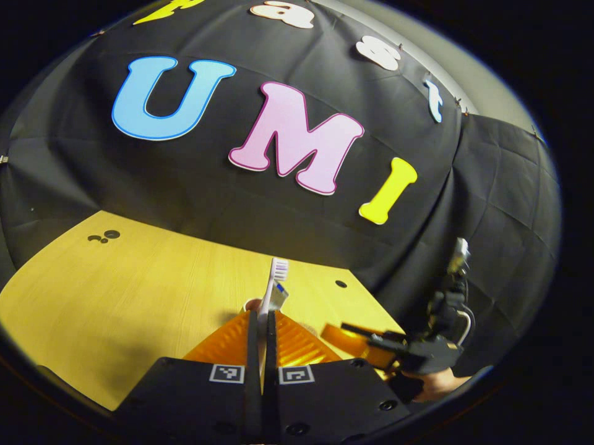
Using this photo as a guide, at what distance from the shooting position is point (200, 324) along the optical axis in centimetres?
31.1

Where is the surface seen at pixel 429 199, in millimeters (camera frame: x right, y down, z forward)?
(617, -123, 763)

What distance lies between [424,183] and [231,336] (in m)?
0.901

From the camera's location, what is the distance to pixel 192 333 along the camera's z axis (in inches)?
11.09

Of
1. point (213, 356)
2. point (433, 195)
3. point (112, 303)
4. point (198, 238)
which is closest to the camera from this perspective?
point (213, 356)

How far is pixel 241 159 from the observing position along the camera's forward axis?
510 millimetres

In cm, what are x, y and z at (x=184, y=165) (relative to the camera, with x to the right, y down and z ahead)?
(-31.0, -18.8, 46.9)

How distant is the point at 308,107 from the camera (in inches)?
18.84

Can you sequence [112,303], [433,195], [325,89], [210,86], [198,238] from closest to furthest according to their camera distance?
[112,303] → [210,86] → [325,89] → [198,238] → [433,195]

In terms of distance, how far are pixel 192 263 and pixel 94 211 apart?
458mm

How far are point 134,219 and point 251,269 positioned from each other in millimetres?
457

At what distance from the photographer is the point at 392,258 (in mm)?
888

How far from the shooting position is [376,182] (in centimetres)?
66.6

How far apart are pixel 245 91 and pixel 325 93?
23.0 cm

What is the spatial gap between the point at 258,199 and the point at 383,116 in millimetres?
539

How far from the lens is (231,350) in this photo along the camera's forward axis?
0.242 ft

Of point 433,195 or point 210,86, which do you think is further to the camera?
point 433,195

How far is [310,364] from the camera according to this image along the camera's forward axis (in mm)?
63

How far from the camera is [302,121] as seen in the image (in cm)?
49.5

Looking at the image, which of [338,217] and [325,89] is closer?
[325,89]

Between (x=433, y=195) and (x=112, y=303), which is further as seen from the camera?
(x=433, y=195)

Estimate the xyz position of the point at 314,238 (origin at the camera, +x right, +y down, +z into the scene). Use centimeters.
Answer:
(6.4, 6.6, 72.8)

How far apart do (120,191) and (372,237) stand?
0.967 metres
